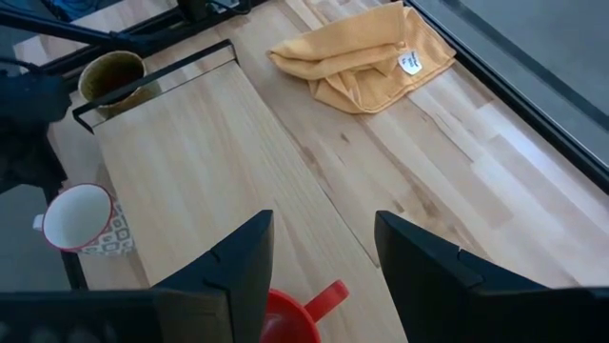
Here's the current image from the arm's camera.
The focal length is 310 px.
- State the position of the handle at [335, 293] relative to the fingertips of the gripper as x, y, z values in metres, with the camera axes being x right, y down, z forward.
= (0.012, 0.069, 0.110)
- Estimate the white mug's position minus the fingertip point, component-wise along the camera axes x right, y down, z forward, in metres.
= (-0.282, 0.046, 0.266)
